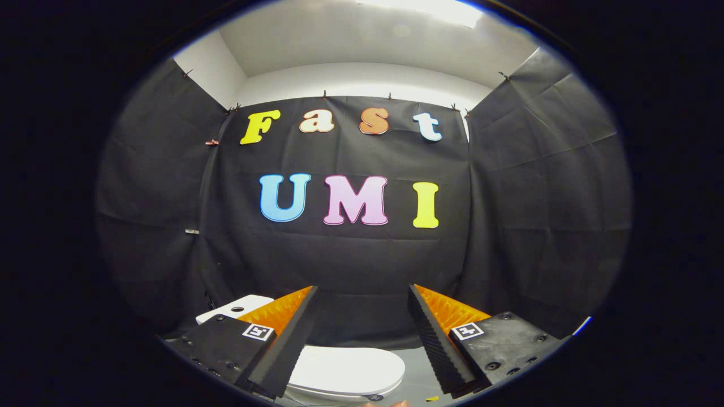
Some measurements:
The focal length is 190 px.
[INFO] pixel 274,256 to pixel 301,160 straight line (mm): 678
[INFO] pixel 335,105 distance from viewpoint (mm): 1144
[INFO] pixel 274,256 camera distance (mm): 921
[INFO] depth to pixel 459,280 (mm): 1043
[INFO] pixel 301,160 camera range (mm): 1053
